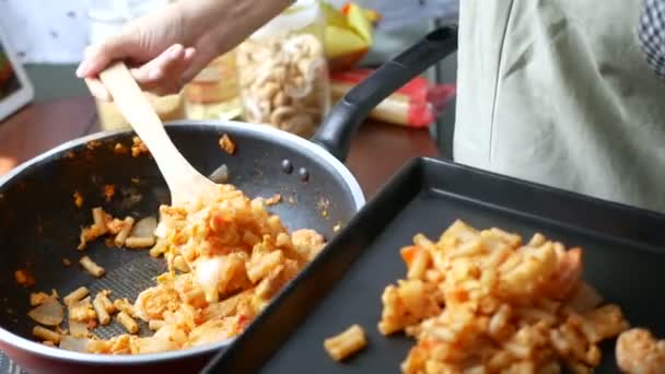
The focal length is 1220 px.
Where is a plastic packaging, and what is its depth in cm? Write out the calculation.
Location: (401, 101)
Edge pixels: (330, 85), (443, 107)
Span in the image = √((443 − 330)² + (107 − 85)²) = 115 px
Real span ≈ 12.2 cm
Depth = focal length × real span / span in the image = 1220 × 12.2 / 115 = 129.4 cm
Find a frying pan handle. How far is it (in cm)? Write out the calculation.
Location: (381, 89)
Edge pixels: (317, 143), (455, 26)
Span in the image = √((455 − 317)² + (143 − 26)²) = 181 px
Real span ≈ 15.8 cm
Depth = focal length × real span / span in the image = 1220 × 15.8 / 181 = 106.5 cm
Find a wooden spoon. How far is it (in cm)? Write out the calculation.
Location: (155, 137)
Edge pixels: (108, 67), (198, 200)
Span in the image = √((198 − 108)² + (200 − 67)²) = 161 px
Real span ≈ 13.6 cm
Depth = focal length × real span / span in the image = 1220 × 13.6 / 161 = 103.1 cm
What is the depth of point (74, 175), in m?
1.073
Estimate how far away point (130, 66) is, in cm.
108.6
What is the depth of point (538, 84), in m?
0.963
